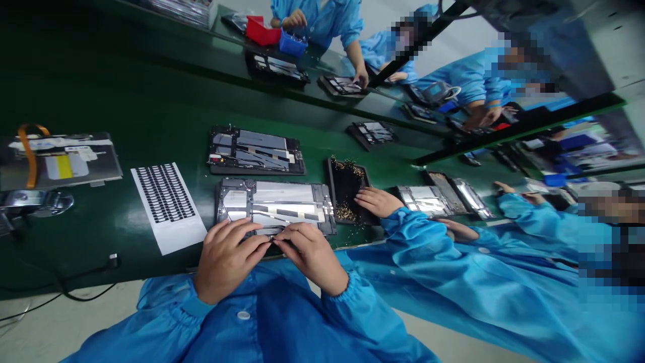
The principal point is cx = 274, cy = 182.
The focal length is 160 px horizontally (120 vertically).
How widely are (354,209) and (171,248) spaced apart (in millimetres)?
432

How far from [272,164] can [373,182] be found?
0.379 meters

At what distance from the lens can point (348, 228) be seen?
1.299 feet

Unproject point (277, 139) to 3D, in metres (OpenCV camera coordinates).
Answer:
(0.009, -0.162, 0.452)

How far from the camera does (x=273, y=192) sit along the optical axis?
1.077 feet

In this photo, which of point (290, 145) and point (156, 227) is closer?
point (156, 227)

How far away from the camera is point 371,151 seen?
633mm

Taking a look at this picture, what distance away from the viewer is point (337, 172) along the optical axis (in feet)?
1.538

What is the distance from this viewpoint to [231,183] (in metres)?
0.303

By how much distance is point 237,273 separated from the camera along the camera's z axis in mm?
214

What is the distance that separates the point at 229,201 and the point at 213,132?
0.237m

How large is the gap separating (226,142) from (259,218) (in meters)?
0.253

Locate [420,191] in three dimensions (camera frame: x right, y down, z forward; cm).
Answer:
(53.7, 4.3, 58.3)

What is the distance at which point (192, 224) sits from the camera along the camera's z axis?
29.3cm

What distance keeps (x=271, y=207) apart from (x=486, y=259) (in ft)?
1.407

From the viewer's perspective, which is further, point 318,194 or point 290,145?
point 290,145

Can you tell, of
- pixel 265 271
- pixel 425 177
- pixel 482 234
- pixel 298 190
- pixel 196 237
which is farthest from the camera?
pixel 425 177

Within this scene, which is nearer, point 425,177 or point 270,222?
point 270,222

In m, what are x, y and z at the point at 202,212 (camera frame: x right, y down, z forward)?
(-0.141, 0.078, 0.312)

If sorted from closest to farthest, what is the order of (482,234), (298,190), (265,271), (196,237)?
1. (196,237)
2. (298,190)
3. (265,271)
4. (482,234)

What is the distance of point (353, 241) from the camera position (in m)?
0.394

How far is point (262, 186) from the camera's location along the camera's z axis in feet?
1.062

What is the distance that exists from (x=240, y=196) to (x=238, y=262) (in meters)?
0.140
